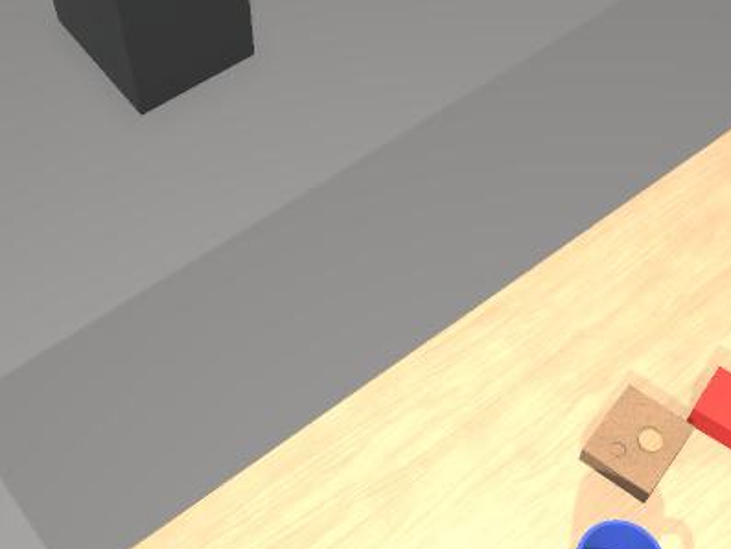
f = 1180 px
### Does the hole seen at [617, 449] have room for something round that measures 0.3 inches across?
yes

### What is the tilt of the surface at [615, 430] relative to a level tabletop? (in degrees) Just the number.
0

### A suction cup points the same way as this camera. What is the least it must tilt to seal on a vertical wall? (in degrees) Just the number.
58

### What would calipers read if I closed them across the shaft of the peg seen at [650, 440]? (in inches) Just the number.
0.9

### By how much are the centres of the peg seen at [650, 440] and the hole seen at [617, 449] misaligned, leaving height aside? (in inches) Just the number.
1.3

